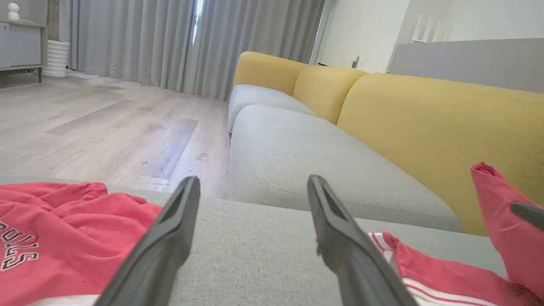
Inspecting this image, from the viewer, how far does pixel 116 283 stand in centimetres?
6.0

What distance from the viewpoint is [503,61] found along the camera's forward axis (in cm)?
109.8

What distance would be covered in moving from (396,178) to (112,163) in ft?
3.807

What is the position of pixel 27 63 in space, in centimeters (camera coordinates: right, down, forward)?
(-198.1, -73.1, 205.7)

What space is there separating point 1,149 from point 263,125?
3.723ft

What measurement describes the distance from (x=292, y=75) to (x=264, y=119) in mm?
1685

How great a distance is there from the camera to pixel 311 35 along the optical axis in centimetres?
351.8

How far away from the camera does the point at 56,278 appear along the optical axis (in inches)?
7.33

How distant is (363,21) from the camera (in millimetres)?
2305

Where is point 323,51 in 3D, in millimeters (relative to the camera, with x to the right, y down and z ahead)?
(566, -1128, 3125)

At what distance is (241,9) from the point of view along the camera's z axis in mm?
3301

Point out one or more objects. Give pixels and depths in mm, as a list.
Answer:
- garment [454, 285]: 286 mm

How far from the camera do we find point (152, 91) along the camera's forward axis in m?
3.079

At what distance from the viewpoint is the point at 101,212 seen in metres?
0.255

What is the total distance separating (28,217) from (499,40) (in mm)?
1521

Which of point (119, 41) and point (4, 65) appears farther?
point (119, 41)

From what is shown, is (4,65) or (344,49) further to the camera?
(344,49)

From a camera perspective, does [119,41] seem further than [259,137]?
Yes
